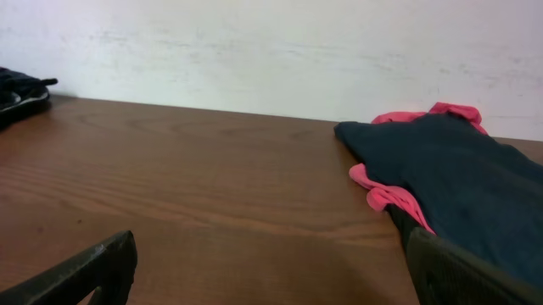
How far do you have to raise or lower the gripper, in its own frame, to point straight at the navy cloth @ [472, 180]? down by 11.1 centimetres
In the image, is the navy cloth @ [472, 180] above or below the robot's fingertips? above
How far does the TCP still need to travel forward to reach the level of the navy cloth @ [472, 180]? 23.6 centimetres
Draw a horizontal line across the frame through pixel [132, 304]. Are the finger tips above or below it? above
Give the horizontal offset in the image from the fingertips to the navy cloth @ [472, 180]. right by 26.2 centimetres
